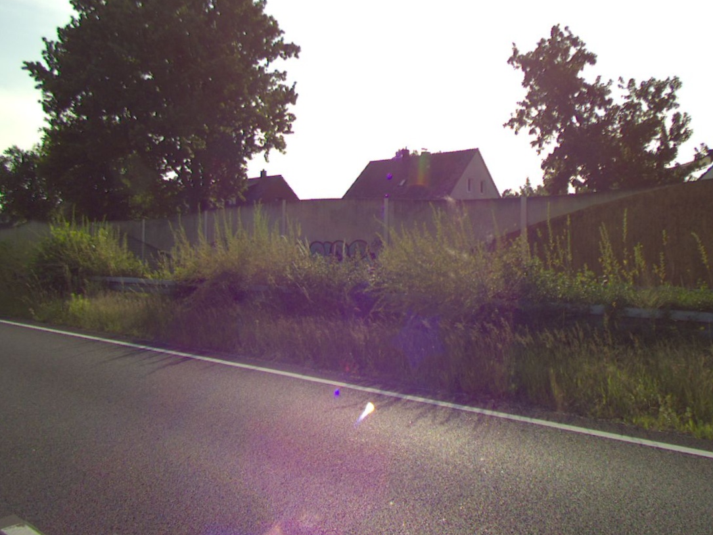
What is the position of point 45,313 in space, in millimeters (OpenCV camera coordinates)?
(-6473, 930, 13833)

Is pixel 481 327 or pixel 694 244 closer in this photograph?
pixel 481 327

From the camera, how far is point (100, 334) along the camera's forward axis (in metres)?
12.1

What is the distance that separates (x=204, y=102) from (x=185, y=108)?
228 centimetres

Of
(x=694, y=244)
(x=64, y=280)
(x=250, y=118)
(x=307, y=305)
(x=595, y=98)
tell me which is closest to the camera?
(x=307, y=305)

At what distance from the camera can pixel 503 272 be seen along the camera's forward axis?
951 centimetres

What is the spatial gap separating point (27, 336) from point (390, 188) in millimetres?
45164

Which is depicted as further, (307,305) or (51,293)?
(51,293)

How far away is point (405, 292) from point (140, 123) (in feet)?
112

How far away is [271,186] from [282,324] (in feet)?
195

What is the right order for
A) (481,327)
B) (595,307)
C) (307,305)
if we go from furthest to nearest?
(307,305), (595,307), (481,327)

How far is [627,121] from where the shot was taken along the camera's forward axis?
71.3 feet

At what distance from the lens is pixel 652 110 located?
22.0 m

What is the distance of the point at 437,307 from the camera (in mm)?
9369

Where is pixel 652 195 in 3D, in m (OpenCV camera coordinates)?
(8.74, -2.06, 19.16)

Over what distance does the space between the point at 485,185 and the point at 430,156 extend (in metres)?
5.45

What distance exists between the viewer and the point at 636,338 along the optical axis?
24.6 ft

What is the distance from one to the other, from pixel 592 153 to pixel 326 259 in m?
13.4

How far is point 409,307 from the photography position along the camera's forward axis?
9355 mm

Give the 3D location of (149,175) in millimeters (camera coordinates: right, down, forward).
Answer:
(-12940, -5643, 41006)

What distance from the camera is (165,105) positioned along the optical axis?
39.9 metres

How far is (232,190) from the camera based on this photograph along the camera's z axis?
41.0 m

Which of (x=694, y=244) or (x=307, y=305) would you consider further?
(x=694, y=244)
